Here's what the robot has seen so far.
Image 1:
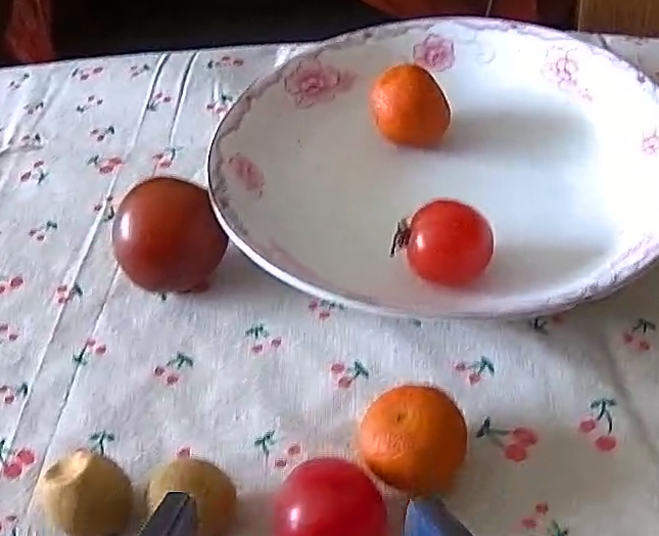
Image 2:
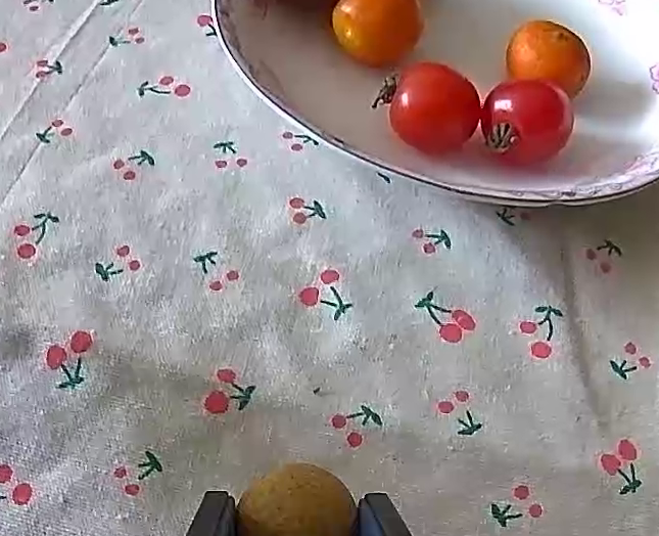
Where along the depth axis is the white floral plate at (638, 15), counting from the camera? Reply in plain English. About 281mm from the camera.
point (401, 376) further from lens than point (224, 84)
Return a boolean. False
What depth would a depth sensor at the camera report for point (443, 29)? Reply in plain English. Around 287mm.
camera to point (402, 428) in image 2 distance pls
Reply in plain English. I'd say 202mm.
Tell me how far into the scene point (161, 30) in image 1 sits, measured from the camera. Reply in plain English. It's roughly 509mm from the lens.
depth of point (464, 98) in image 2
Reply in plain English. I'd estimate 234mm.
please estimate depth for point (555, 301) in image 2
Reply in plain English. Somewhere near 228mm.
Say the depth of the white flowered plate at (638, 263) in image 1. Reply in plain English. Looks like 218mm.
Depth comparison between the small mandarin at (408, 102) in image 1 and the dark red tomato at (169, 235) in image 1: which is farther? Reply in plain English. the small mandarin
